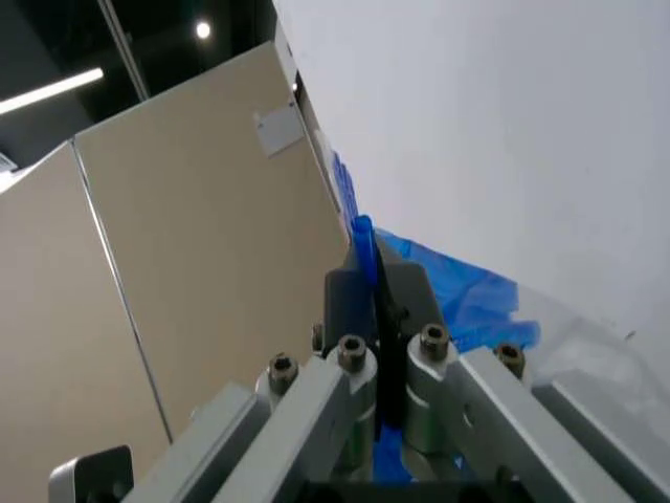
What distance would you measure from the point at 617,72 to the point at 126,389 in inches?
93.66

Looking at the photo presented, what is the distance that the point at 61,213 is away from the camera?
2011 mm

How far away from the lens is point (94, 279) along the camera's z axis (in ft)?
6.62

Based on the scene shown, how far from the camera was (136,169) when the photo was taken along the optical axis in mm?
2035

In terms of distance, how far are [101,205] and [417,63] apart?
2117 mm

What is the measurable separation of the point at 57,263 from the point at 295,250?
55.74 inches

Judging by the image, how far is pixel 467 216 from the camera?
499 mm

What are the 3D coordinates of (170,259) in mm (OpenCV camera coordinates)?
(-977, 32, 2040)

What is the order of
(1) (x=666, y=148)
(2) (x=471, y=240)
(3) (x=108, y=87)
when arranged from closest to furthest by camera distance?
1. (1) (x=666, y=148)
2. (2) (x=471, y=240)
3. (3) (x=108, y=87)

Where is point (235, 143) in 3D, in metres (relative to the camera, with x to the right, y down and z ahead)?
(-0.615, -0.519, 2.150)

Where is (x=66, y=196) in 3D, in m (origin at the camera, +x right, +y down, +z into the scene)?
(-1.596, -0.250, 2.019)

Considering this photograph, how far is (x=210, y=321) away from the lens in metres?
2.06

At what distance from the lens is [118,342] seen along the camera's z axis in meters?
2.02

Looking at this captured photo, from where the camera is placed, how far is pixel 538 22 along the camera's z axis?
0.33 metres

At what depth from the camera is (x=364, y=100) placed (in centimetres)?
64.6

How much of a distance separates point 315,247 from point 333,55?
155.5 cm

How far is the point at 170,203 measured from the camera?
2.06 meters

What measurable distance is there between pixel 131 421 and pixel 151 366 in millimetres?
284

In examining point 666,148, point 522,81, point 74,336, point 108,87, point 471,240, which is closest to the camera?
point 666,148

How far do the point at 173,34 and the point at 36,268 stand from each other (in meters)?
2.60

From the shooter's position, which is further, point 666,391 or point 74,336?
point 74,336

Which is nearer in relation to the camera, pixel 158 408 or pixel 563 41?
pixel 563 41
